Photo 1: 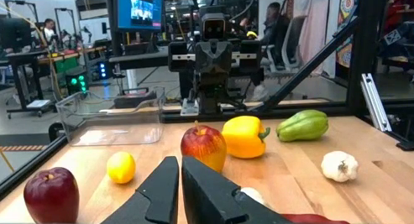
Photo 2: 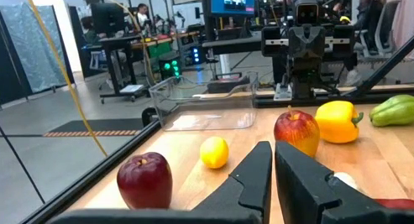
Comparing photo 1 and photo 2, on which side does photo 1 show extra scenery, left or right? right
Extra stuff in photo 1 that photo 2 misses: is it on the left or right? right
